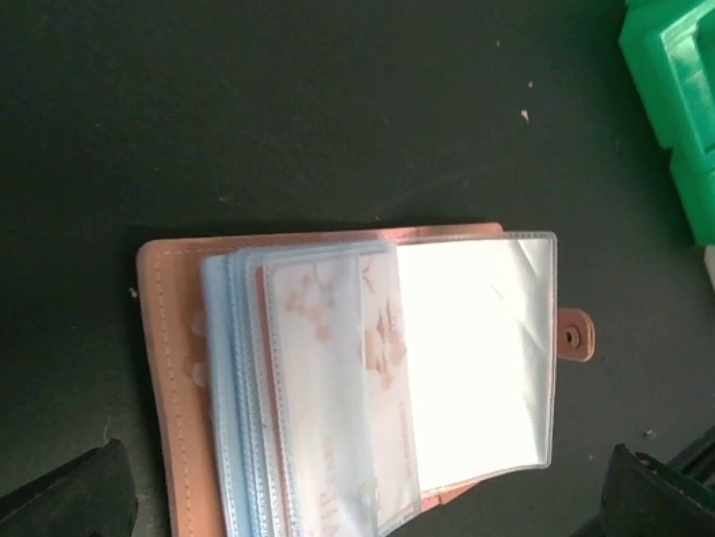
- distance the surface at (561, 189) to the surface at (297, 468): 21.8 cm
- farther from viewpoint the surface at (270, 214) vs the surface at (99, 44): the surface at (270, 214)
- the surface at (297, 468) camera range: 14.1 cm
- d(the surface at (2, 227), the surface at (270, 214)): 6.8 cm
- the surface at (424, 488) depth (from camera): 18.4 cm
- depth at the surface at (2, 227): 11.2 cm
